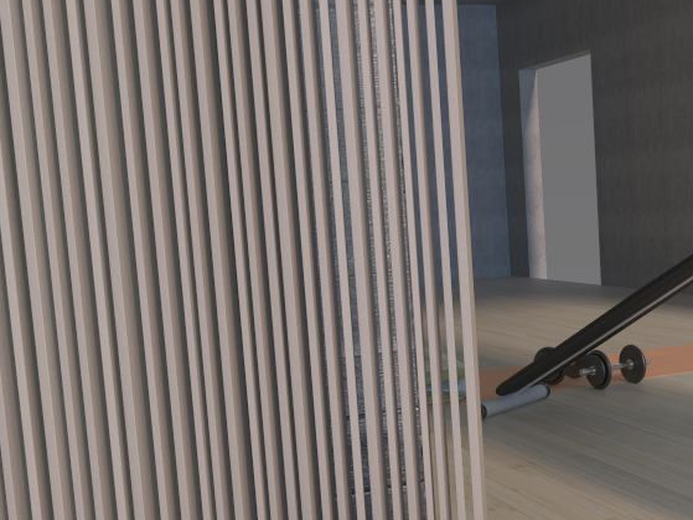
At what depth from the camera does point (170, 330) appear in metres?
1.67

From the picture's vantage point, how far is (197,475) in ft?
5.68

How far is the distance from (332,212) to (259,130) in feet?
1.92

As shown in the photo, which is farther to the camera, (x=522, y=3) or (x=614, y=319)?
(x=522, y=3)

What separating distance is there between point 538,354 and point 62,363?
139 inches

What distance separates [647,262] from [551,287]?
3.66 ft

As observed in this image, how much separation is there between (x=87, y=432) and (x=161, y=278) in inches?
9.9

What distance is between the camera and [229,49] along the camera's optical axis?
5.63 feet

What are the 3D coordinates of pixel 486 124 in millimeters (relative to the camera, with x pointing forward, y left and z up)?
(11317, -1442, 1385)

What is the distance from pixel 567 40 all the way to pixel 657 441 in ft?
22.3

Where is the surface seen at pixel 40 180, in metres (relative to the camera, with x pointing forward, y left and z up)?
(1.64, 0.44, 0.11)

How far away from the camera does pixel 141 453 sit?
5.49 feet

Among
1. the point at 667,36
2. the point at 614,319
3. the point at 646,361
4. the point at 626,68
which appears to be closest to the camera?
the point at 614,319

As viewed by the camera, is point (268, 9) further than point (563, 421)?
No

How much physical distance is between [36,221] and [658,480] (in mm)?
2219

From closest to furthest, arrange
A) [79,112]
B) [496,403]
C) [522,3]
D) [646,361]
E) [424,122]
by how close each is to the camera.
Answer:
[79,112]
[424,122]
[496,403]
[646,361]
[522,3]

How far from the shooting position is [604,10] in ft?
30.4

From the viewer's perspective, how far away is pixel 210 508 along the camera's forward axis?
1.70 metres

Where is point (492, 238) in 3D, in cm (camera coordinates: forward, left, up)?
(1138, -152, 22)

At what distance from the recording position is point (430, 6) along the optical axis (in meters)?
1.77

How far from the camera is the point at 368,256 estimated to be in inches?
70.5

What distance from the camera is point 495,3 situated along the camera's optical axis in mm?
11201

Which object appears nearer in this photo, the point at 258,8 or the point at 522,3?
the point at 258,8
